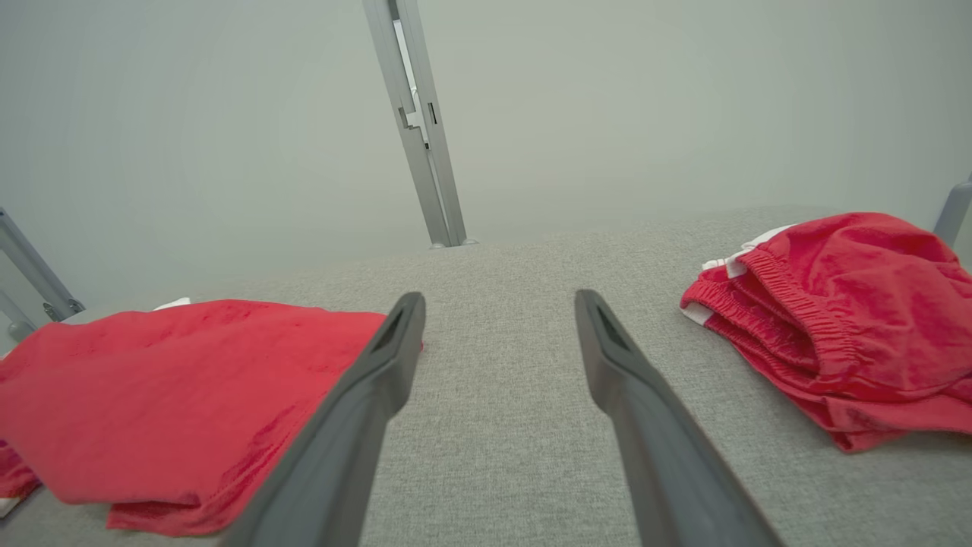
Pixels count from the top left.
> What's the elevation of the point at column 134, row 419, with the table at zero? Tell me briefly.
It's 3.1 cm up.
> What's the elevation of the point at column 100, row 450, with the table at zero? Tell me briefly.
Its height is 2.9 cm.
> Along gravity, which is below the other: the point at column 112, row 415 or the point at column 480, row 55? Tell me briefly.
The point at column 112, row 415 is lower.
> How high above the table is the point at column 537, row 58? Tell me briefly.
It's 15.7 cm up.
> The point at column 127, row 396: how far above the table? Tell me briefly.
Its height is 3.5 cm.
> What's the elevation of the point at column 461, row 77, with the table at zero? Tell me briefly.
Its height is 14.7 cm.
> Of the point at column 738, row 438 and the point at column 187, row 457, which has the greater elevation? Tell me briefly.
It's the point at column 187, row 457.
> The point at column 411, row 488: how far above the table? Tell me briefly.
It's 0.0 cm up.
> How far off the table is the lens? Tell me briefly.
It's 18.8 cm up.
